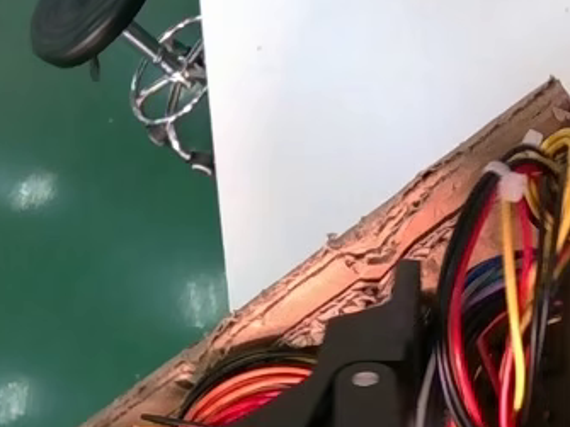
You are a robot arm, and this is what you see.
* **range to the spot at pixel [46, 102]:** 2.6 m.
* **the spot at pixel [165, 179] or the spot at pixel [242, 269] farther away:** The spot at pixel [165, 179].
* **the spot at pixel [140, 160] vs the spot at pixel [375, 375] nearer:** The spot at pixel [375, 375].
